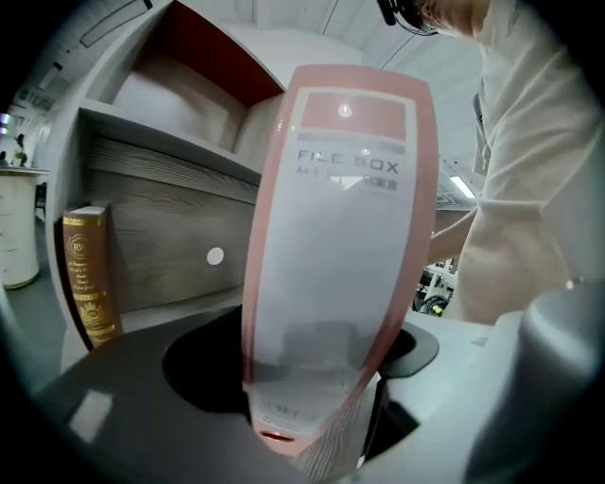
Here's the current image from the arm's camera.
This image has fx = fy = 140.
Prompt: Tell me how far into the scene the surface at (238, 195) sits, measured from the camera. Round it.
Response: approximately 14 inches

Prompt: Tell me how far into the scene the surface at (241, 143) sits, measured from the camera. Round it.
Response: approximately 11 inches

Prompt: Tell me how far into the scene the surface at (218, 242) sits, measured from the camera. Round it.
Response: approximately 14 inches

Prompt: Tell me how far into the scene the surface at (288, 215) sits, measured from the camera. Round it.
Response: approximately 2 inches

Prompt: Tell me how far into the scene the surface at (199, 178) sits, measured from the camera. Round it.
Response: approximately 10 inches

